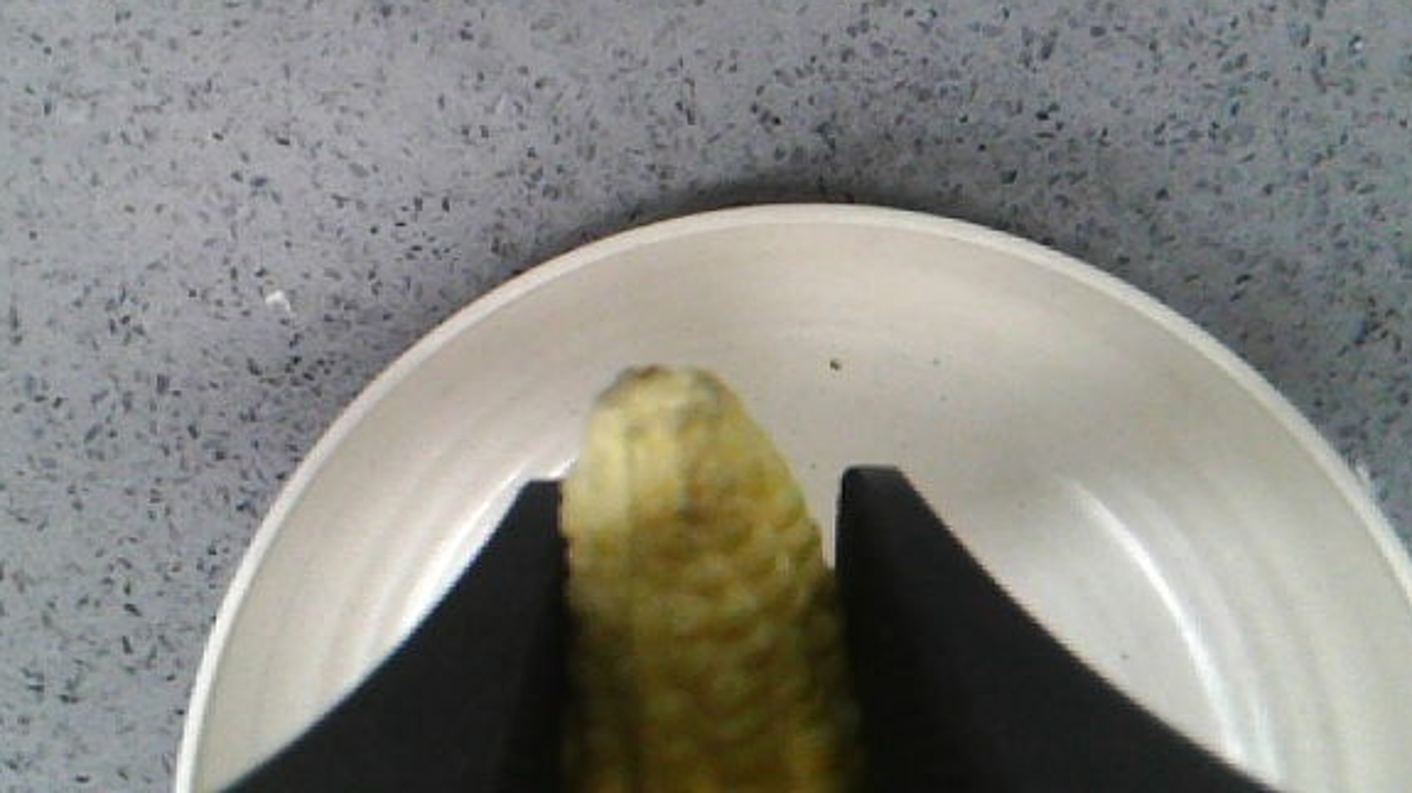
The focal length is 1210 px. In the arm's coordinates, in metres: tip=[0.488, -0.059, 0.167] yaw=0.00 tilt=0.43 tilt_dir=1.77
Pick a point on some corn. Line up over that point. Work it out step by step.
Corn: pixel (713, 713)
Spot straight below the gripper: (712, 557)
Error right in the picture ≈ 0.001 m
Error up in the picture ≈ -0.008 m
Picture right, in the arm's axes = (cos(yaw), sin(yaw)) = (cos(0.00), sin(0.00)) = (1.000, 0.000)
Picture up, in the arm's axes = (-sin(yaw), cos(yaw)) = (0.000, 1.000)
Move = error right · picture right + error up · picture up = 0.001 · (1.000, 0.000) + (-0.008) · (0.000, 1.000) = (0.001, -0.008) m
Target = tip + move = (0.488, -0.059) + (0.001, -0.008) = (0.489, -0.067) m
Length of the move = √(0.001² + (-0.008)²) = 0.008 m
Lined up before moving (within 0.02 m)? 0.008 < 0.02, so yes
